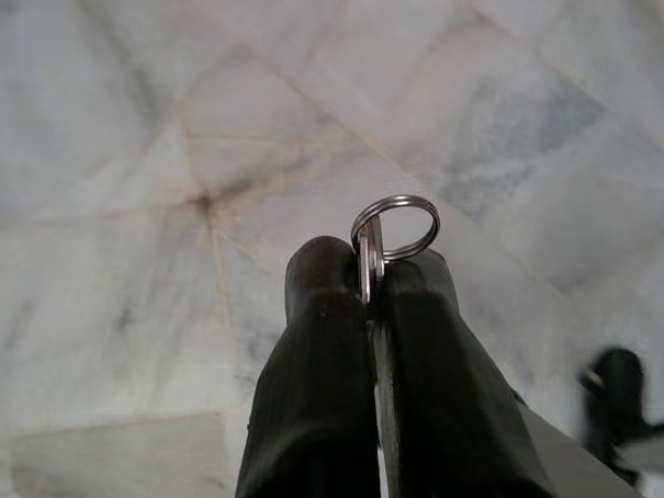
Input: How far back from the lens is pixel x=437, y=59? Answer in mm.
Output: 673 mm or so.
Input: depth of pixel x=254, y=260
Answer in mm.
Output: 685 mm, roughly.
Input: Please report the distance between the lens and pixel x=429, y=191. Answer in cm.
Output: Roughly 66.5 cm.
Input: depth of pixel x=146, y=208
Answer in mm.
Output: The camera is 705 mm from pixel x=146, y=208.
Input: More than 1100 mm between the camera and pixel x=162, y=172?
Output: No
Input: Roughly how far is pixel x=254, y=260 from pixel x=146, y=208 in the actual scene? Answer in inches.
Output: About 7.6 in apart.
